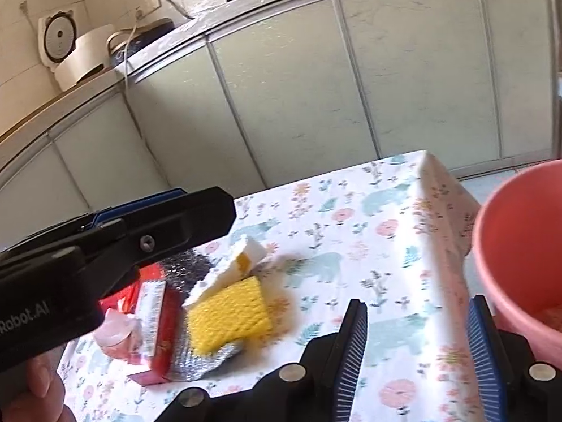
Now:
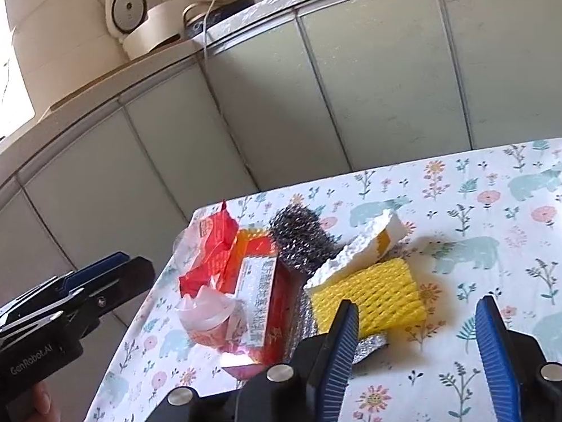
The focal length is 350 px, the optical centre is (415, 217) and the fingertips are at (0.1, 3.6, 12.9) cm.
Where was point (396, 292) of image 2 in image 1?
[246, 306]
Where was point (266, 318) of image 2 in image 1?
[156, 333]
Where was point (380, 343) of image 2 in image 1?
[233, 350]
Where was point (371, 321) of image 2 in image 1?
[226, 331]
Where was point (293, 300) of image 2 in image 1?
[180, 316]
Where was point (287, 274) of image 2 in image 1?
[175, 294]
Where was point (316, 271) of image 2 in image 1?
[191, 291]
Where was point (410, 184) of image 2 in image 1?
[280, 206]
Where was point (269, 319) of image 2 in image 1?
[158, 334]
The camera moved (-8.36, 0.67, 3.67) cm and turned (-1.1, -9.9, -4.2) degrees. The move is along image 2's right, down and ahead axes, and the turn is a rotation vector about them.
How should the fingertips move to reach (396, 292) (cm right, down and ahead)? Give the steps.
In image 1: (246, 306)
Lens distortion: too large to triangulate
Depth ≈ 24.3 cm
Right of the camera = (x - centre x) × depth / focal length = (396 - 415) × 24.3 / 350 = -1.3 cm
Down from the camera = (y - centre y) × depth / focal length = (292 - 217) × 24.3 / 350 = 5.2 cm
Offset = (right, down, depth) - fingertips = (-1.3, 5.2, 24.3) - (0.1, 3.6, 12.9) = (-1.4, 1.6, 11.4) cm
If I closed now, would that point be between the fingertips? no
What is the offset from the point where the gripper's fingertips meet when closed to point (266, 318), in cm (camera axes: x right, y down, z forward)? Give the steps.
In image 1: (156, 333)
Lens distortion: too large to triangulate
Depth ≈ 24.1 cm
Right of the camera ≈ -11.4 cm
Down from the camera ≈ 7.6 cm
Offset = (right, down, depth) - fingertips = (-11.4, 7.6, 24.1) - (0.1, 3.6, 12.9) = (-11.5, 4.0, 11.2) cm
If I closed now, would that point be between the fingertips? no
